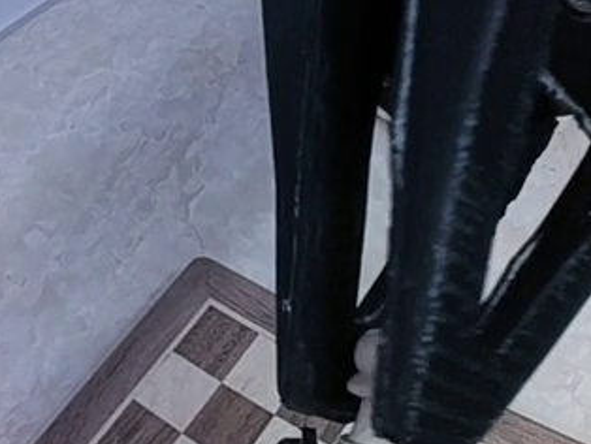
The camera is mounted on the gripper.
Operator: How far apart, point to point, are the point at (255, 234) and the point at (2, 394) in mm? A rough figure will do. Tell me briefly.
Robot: roughly 170 millimetres
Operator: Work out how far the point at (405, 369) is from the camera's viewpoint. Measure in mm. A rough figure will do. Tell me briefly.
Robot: Somewhere near 74 millimetres.
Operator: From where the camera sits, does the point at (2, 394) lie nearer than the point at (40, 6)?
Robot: yep
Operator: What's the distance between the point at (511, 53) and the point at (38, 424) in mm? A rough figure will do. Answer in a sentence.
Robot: It's about 324 millimetres.
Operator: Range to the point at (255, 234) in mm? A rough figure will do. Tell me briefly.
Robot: About 385 millimetres from the camera.
